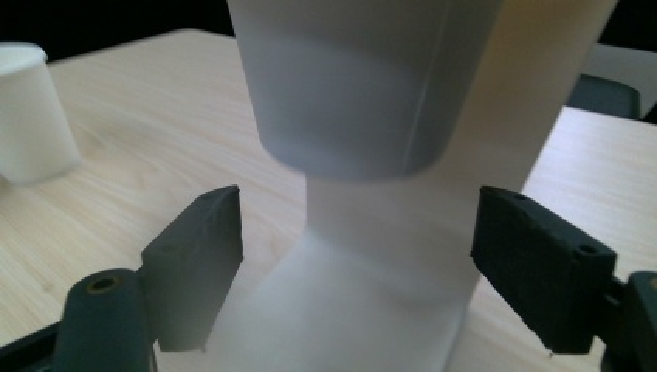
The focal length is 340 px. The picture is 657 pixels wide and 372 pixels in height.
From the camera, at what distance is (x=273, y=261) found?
213 mm

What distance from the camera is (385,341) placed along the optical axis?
16.4 cm

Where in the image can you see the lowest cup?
(349,99)

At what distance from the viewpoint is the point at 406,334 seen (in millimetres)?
167

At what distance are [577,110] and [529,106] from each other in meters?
0.354

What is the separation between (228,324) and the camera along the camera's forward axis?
17.0cm

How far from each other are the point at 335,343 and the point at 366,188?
3.06 inches

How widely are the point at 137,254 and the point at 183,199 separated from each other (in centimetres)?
5.7

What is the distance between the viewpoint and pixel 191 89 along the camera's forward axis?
0.428m

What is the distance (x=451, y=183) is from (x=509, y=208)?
75 mm

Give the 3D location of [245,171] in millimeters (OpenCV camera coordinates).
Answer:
(-71, -12, 290)

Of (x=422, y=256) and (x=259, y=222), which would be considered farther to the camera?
(x=259, y=222)

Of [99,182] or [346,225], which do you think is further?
[99,182]

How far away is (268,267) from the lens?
0.209 metres

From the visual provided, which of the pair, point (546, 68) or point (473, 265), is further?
point (473, 265)

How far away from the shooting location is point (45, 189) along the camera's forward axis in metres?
0.269

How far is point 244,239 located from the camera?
0.747 ft

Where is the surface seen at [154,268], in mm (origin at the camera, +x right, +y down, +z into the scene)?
(-32, 15, 62)
